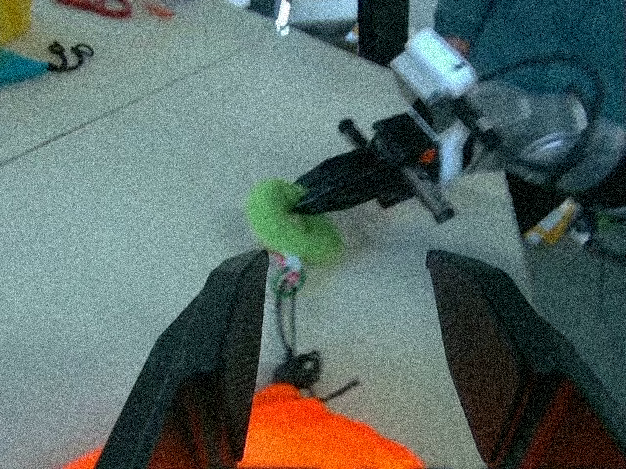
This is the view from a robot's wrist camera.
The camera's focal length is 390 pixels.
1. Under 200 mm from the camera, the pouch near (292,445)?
yep
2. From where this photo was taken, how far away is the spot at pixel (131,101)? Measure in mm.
360 mm
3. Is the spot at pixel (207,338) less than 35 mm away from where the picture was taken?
nope
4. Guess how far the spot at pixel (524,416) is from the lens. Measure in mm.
63 mm
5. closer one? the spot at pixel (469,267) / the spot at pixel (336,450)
the spot at pixel (469,267)
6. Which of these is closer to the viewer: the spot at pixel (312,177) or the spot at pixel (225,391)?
the spot at pixel (225,391)
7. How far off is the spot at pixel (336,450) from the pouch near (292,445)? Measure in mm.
19 mm
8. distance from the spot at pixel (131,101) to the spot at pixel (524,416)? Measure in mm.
394 mm
